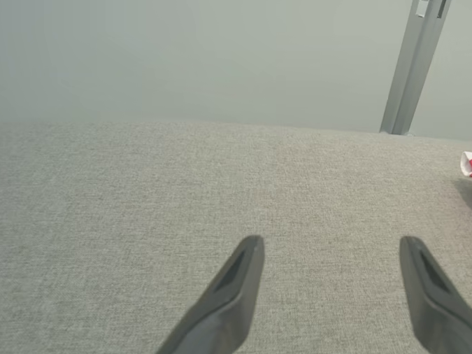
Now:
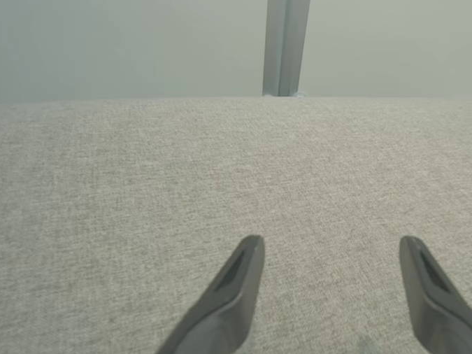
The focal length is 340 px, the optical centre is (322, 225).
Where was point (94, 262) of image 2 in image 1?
[314, 216]
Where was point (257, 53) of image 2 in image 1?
[382, 98]
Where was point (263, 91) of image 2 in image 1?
[380, 129]
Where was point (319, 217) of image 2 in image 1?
[438, 215]
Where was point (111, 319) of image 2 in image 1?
[328, 243]
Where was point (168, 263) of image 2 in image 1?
[352, 223]
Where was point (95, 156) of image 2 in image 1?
[302, 161]
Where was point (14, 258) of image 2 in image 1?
[275, 207]
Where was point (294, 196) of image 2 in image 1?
[421, 201]
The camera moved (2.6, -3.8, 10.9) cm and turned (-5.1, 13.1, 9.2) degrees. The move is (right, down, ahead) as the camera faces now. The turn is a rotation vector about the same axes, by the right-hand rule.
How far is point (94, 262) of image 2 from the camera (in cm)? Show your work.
Match in image 1: (314, 216)
Lens distortion: too large to triangulate
Estimated depth ≈ 13.4 cm
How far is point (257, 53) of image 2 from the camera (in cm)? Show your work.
Match in image 1: (382, 98)
Lens distortion: small
Without the rotation = (382, 98) rotated by (5.1, -13.1, -9.2) degrees = (281, 61)
Shift in x = 281 − 257 = 24 px
Pixels from centre = 281 − 322 = -41 px
Depth = (focal length × move right − pixels from centre × move ahead) ÷ shift = (340 × 2.6 − (-41) × 10.9) ÷ 24 = (884 − (-446.9)) ÷ 24 = 1330.9 ÷ 24 = 55.5 cm
